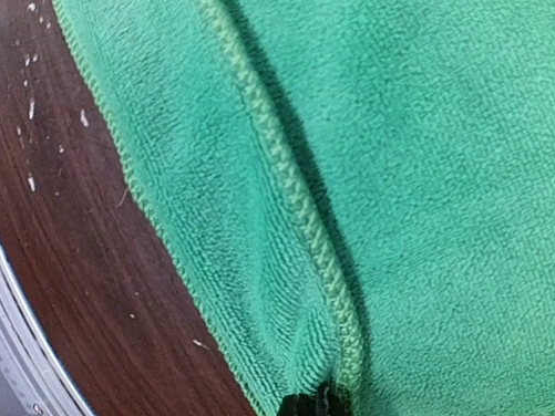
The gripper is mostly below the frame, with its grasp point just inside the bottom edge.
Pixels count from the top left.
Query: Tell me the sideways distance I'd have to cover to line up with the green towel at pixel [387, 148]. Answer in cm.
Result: Right: 1.6 cm.
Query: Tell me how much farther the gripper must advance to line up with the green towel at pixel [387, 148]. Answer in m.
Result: Roughly 0.015 m.
